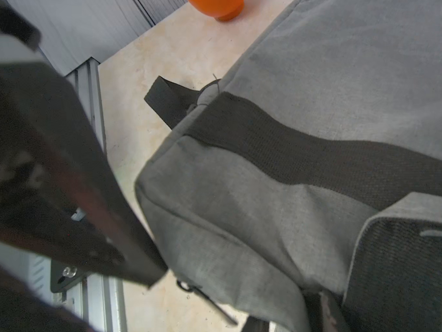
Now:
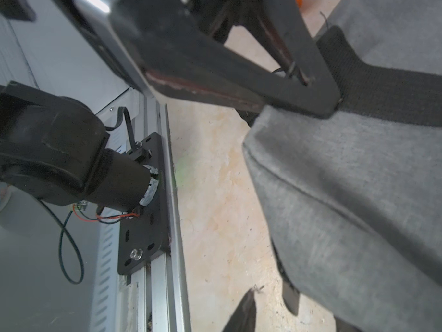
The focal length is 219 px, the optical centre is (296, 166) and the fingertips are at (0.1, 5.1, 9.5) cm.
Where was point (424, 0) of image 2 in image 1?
[320, 50]
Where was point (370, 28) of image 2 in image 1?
[265, 82]
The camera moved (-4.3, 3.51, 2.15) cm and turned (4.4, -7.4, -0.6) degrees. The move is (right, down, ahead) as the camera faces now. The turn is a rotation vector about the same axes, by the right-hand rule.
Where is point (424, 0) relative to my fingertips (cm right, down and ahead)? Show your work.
Match in image 1: (320, 50)
Lens distortion: small
With the camera's turn undone = (320, 50) rotated by (-4.4, 7.4, 0.6) degrees = (349, 69)
Shift in x = 349 - 424 = -75 px
Pixels from centre = 349 - 296 = 53 px
Depth = (focal length * move right - pixels from centre * move ahead) / shift = (219 * (-4.3) - 53 * 2.15) / (-75) = (-941.7 - 113.95) / (-75) = -1055.65 / (-75) = 14.1 cm
Right of the camera: about 8.3 cm
Down from the camera: about -10.0 cm
Offset = (right, down, depth) - fingertips = (8.3, -10.0, 14.1) - (0.1, 5.1, 9.5) = (8.2, -15.1, 4.6) cm
Between the fingers? no
